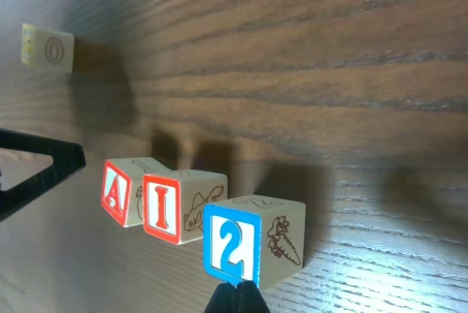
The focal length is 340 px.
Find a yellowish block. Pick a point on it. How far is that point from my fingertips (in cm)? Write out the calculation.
Where the fingertips would meet: pixel (231, 307), depth ≈ 9.5 cm
Yellowish block: pixel (48, 47), depth ≈ 26.1 cm
Forward = object depth - fingertip depth = 26.1 - 9.5 = 16.6 cm
Right of the fingertips ≈ -14.4 cm
Down from the fingertips ≈ -14.3 cm
Straight-line distance = √(forward² + right² + down²) = √(16.6² + (-14.4)² + (-14.3)²) = 26.2 cm
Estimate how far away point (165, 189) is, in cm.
15.1
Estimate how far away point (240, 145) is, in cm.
15.8
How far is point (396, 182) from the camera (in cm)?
11.2
